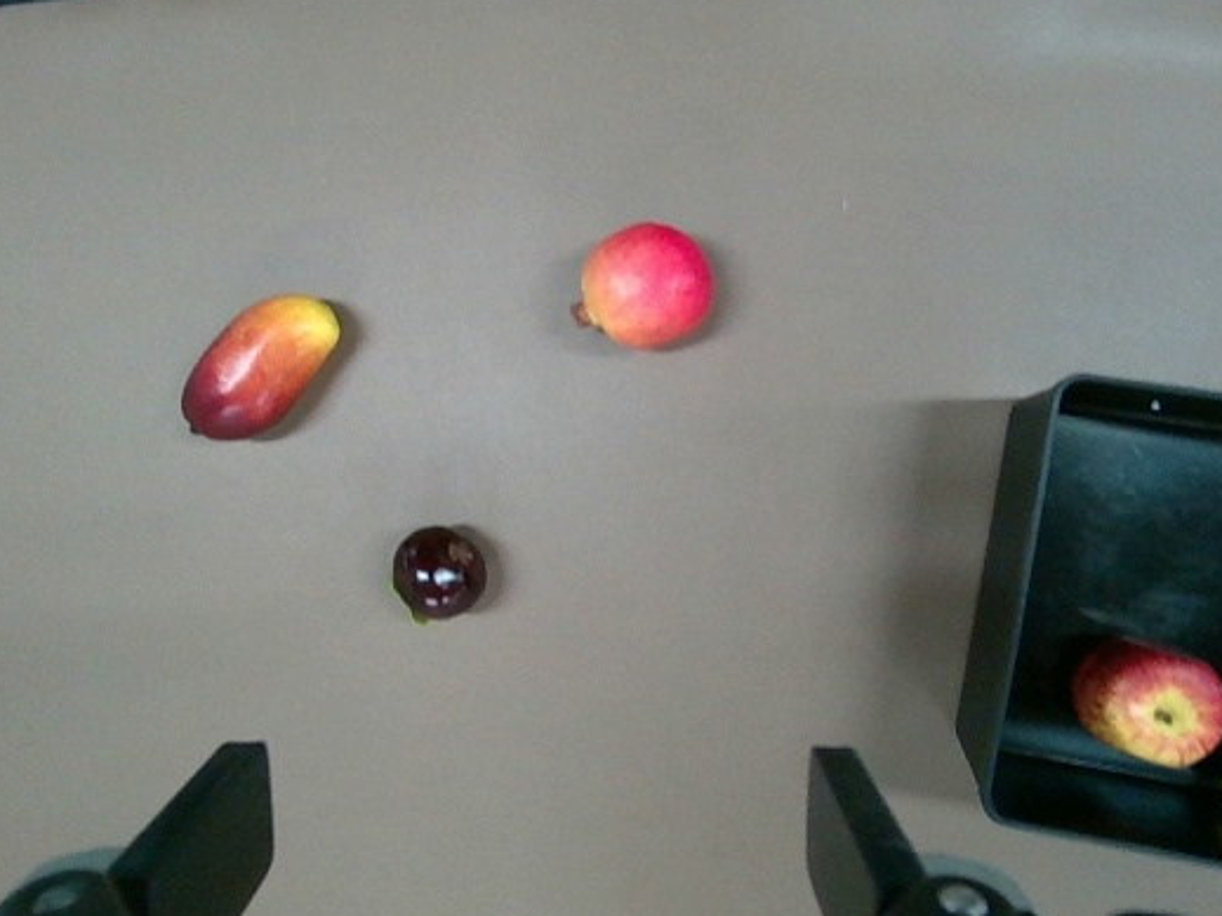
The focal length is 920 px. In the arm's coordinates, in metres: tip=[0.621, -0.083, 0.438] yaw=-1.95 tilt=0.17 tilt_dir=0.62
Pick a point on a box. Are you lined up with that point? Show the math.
Box: pixel (1006, 582)
Where the gripper would land: (679, 543)
Error right in the picture ≈ 0.187 m
Error up in the picture ≈ -0.017 m
Picture right, in the arm's axes = (cos(yaw), sin(yaw)) = (cos(-1.95), sin(-1.95)) = (-0.370, -0.929)
Picture up, in the arm's axes = (-sin(yaw), cos(yaw)) = (0.929, -0.370)
Move = error right × picture right + error up × picture up = 0.187 × (-0.370, -0.929) + (-0.017) × (0.929, -0.370) = (-0.085, -0.167) m
Target = tip + move = (0.621, -0.083) + (-0.085, -0.167) = (0.536, -0.250) m
Distance to move = √((-0.085)² + (-0.167)²) = 0.187 m
Lined up (within 0.02 m)? 0.187 ≥ 0.02, so no
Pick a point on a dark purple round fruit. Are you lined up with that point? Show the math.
Dark purple round fruit: pixel (436, 571)
Where the gripper would land: (679, 543)
Error right in the picture ≈ -0.150 m
Error up in the picture ≈ -0.010 m
Picture right, in the arm's axes = (cos(yaw), sin(yaw)) = (cos(-1.95), sin(-1.95)) = (-0.370, -0.929)
Picture up, in the arm's axes = (-sin(yaw), cos(yaw)) = (0.929, -0.370)
Move = error right × picture right + error up × picture up = -0.150 × (-0.370, -0.929) + (-0.010) × (0.929, -0.370) = (0.046, 0.143) m
Target = tip + move = (0.621, -0.083) + (0.046, 0.143) = (0.667, 0.060) m
Distance to move = √(0.046² + 0.143²) = 0.150 m
Lined up (within 0.02 m)? 0.150 ≥ 0.02, so no
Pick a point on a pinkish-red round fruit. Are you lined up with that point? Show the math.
Pinkish-red round fruit: pixel (648, 283)
Where the gripper would land: (679, 543)
Error right in the picture ≈ -0.010 m
Error up in the picture ≈ 0.157 m
Picture right, in the arm's axes = (cos(yaw), sin(yaw)) = (cos(-1.95), sin(-1.95)) = (-0.370, -0.929)
Picture up, in the arm's axes = (-sin(yaw), cos(yaw)) = (0.929, -0.370)
Move = error right × picture right + error up × picture up = -0.010 × (-0.370, -0.929) + 0.157 × (0.929, -0.370) = (0.150, -0.049) m
Target = tip + move = (0.621, -0.083) + (0.150, -0.049) = (0.771, -0.132) m
Distance to move = √(0.150² + (-0.049)²) = 0.158 m
Lined up (within 0.02 m)? 0.158 ≥ 0.02, so no
